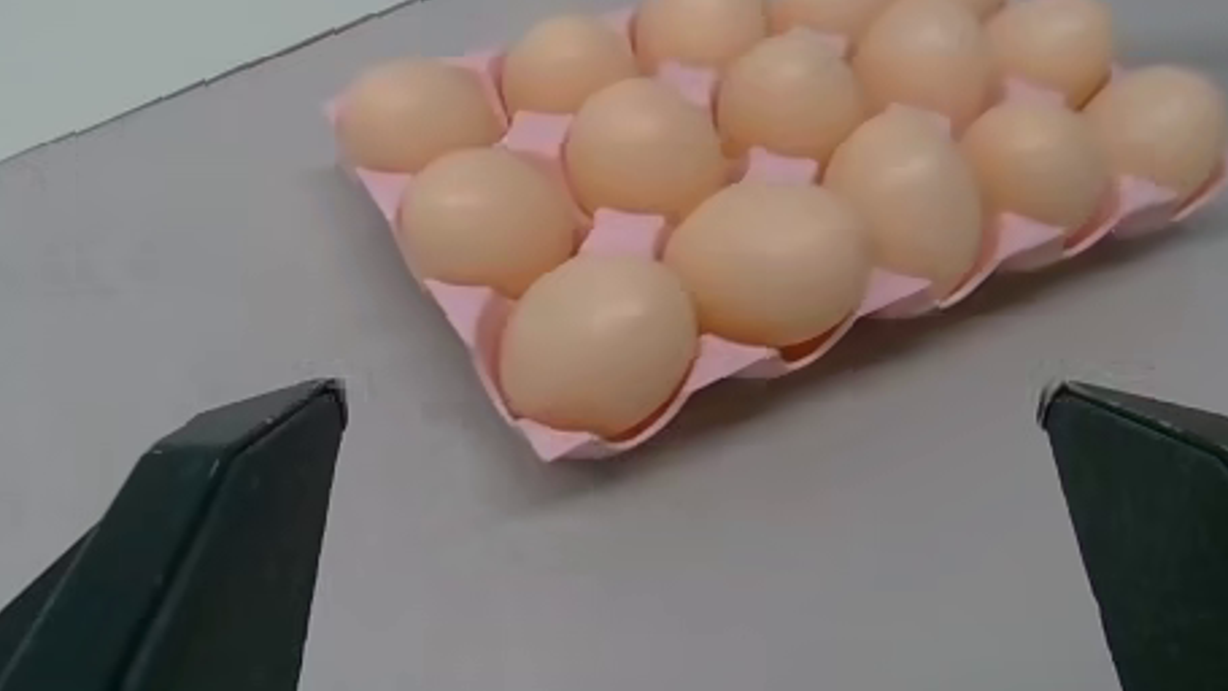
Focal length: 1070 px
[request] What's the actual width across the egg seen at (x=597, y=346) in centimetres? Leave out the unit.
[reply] 4.2
